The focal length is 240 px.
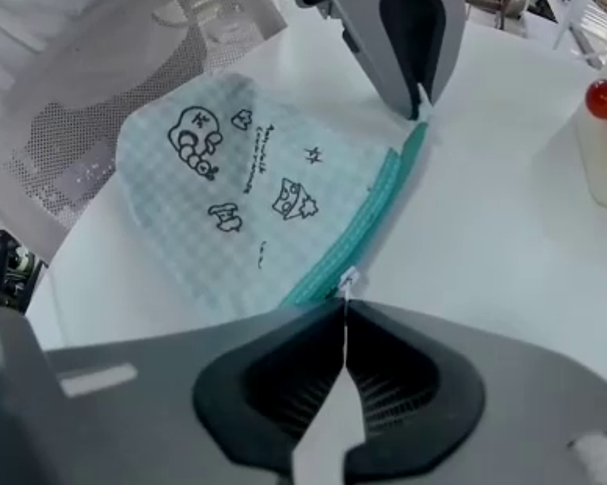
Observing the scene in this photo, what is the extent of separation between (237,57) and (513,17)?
3032 mm

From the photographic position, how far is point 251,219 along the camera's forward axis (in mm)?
145

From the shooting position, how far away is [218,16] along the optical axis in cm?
22.2

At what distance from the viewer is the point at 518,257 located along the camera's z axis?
105 millimetres

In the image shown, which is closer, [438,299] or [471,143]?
[438,299]

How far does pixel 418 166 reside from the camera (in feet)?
0.461

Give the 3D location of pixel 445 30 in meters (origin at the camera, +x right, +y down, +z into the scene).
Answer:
(0.085, -0.130, 0.090)

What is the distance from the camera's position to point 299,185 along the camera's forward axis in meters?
0.138

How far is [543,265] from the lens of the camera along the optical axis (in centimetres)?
9.9

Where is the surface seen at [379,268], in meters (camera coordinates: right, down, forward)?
(0.041, 0.015, 0.127)

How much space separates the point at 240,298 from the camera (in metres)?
0.129

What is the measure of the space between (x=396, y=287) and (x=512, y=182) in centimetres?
11.1

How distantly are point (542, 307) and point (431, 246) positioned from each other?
0.076 meters

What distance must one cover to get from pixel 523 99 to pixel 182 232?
0.308 meters

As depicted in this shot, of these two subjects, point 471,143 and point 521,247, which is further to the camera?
point 471,143

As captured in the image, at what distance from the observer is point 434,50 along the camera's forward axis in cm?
10.2

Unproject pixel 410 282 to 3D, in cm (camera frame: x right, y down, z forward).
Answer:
(5.6, 2.3, 12.0)

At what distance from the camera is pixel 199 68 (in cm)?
24.7

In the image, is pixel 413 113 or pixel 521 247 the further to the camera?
pixel 413 113

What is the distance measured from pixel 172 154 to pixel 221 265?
7.9 centimetres

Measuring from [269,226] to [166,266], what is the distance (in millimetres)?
71
